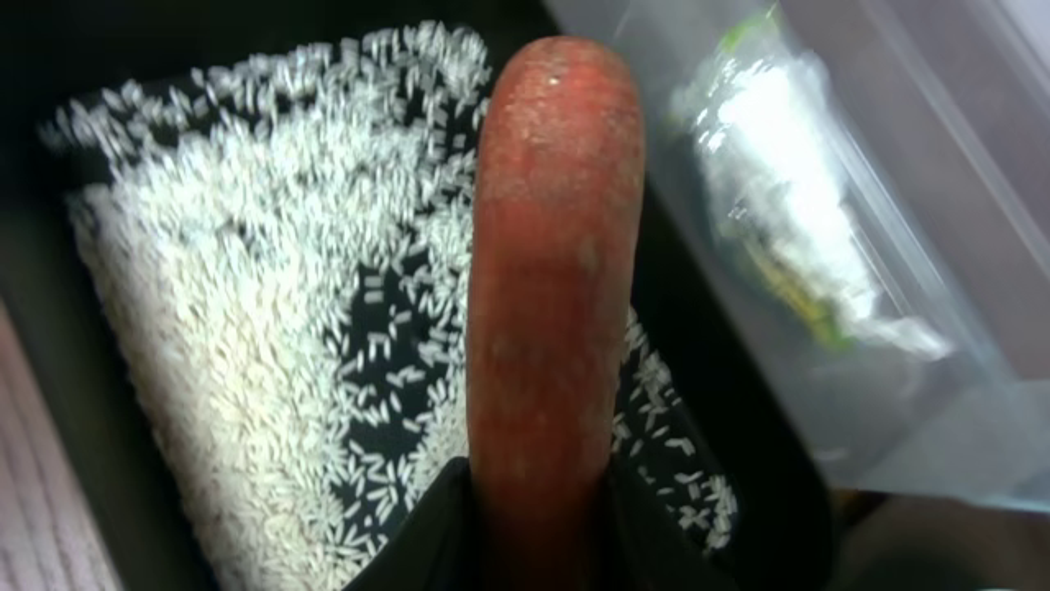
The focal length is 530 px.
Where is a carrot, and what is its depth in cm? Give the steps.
Location: (563, 146)
Opposite edges: (470, 307), (623, 321)
Span in the image = √((623 − 470)² + (321 − 307)²) = 154 px
Real span ≈ 2.3 cm
Distance = focal length × real span / span in the image = 530 × 2.3 / 154 = 7.9 cm
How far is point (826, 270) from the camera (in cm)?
22.7
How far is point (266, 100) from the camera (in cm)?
20.0
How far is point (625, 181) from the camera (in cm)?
7.8
